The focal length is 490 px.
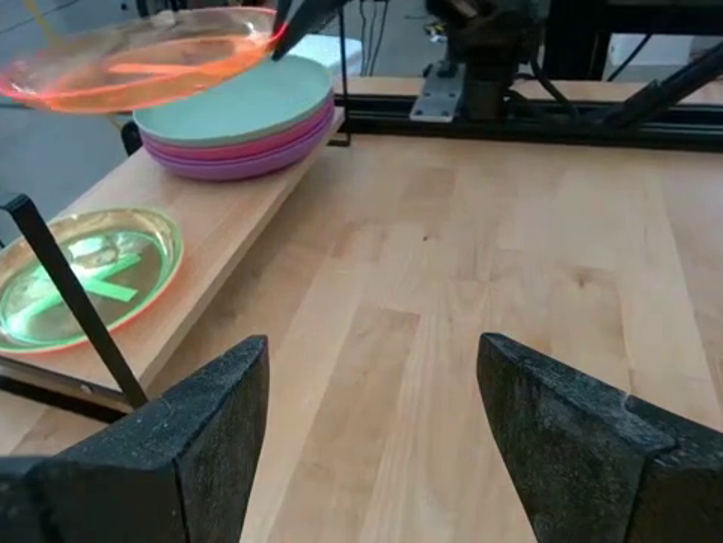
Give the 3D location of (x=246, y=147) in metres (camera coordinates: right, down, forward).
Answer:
(-0.101, -0.108, 0.420)

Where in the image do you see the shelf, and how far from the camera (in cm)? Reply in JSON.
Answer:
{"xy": [220, 248], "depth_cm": 38.3}

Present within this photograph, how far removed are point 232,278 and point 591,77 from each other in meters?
0.72

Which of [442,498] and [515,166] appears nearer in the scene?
[442,498]

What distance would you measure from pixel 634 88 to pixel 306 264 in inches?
19.84

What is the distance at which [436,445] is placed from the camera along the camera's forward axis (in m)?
0.30

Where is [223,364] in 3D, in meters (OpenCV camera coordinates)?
(-0.025, 0.017, 0.086)

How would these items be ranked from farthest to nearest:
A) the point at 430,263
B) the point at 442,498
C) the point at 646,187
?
the point at 646,187
the point at 430,263
the point at 442,498

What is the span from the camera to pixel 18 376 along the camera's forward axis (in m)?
0.35

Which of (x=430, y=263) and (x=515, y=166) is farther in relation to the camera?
(x=515, y=166)

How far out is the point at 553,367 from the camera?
0.290ft

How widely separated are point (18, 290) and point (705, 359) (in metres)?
0.48

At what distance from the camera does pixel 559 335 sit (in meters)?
0.35

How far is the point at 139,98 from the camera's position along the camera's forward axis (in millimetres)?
214

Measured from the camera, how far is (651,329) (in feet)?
1.16

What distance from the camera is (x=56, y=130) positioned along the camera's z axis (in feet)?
9.55

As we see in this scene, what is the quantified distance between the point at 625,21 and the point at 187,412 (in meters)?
0.91

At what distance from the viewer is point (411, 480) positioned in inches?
11.05

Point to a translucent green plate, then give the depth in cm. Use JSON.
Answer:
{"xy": [122, 261], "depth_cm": 36.6}
